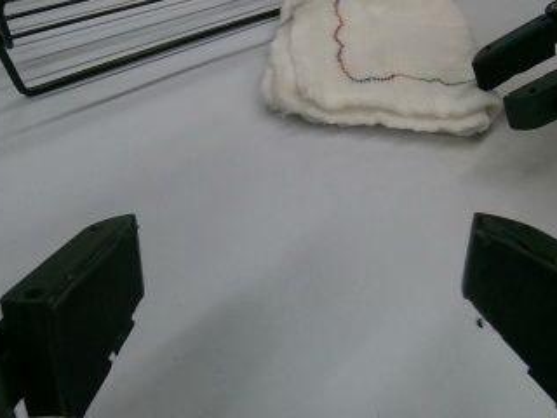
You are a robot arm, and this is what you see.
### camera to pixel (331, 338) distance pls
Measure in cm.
14.4cm.

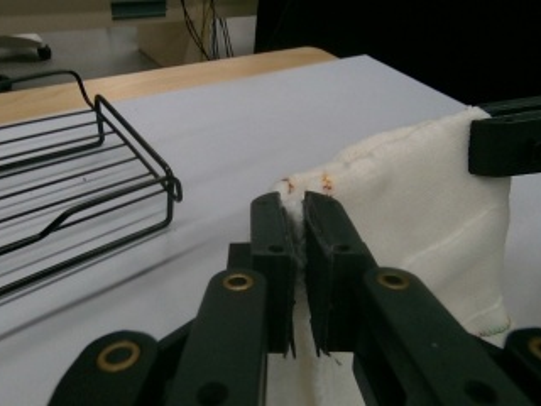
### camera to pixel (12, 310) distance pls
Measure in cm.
18.0cm.

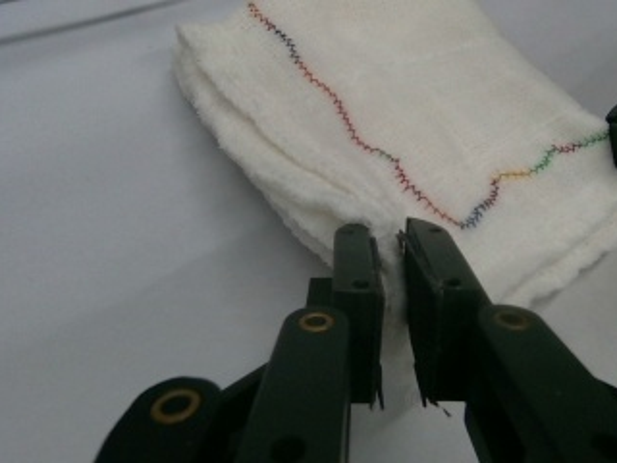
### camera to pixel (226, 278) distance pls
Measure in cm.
12.8cm.

